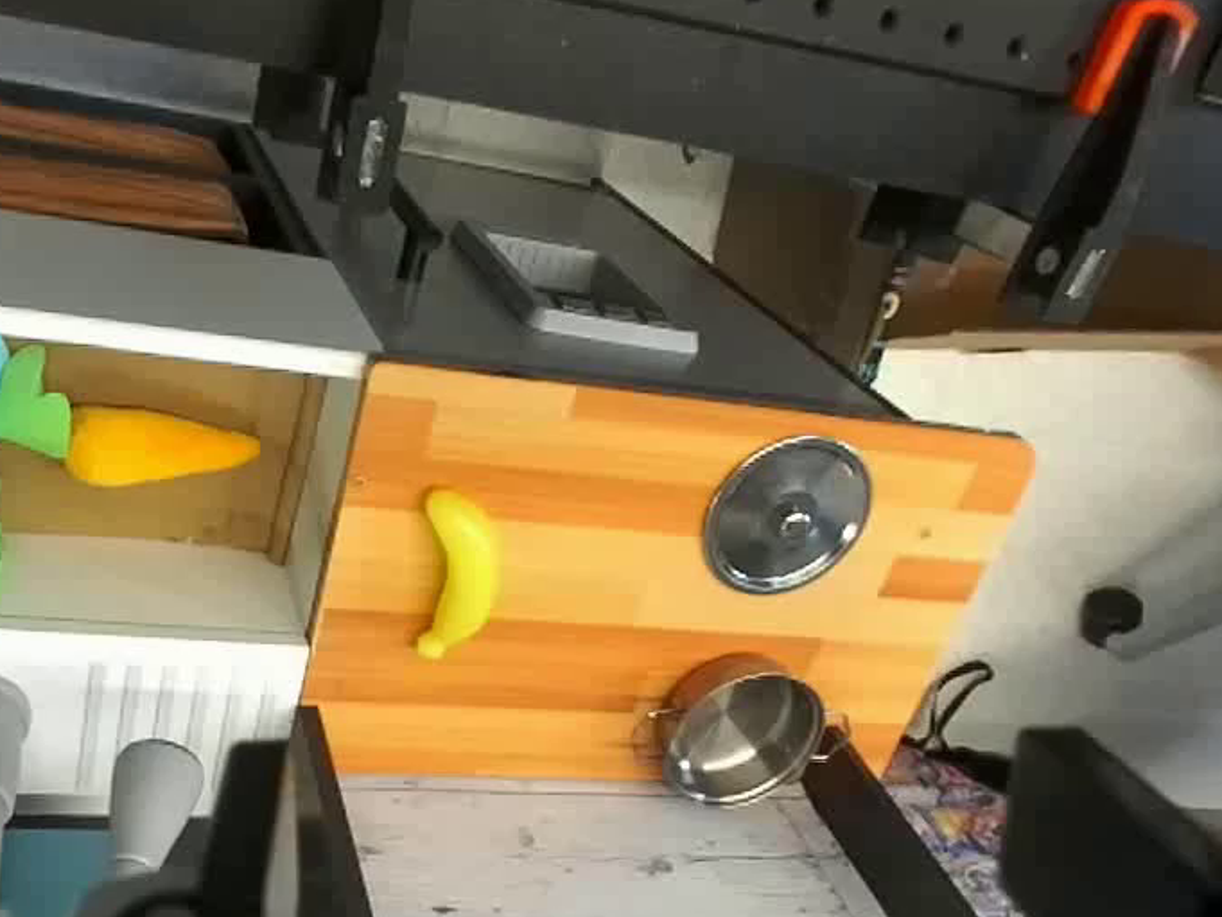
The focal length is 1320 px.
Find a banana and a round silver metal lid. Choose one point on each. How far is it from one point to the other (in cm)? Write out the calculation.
Banana: at (460, 523), depth: about 65.4 cm
Round silver metal lid: at (786, 514), depth: about 71.0 cm
Difference across the image: about 17.8 cm
Depth difference = 71.0 - 65.4 = 5.6 cm
Straight-line distance = sqrt(difference across the image^2 + depth difference^2) = sqrt(17.8^2 + 5.6^2) = 18.7 cm
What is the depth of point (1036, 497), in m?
1.566
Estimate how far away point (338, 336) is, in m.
0.653
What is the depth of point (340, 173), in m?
0.412
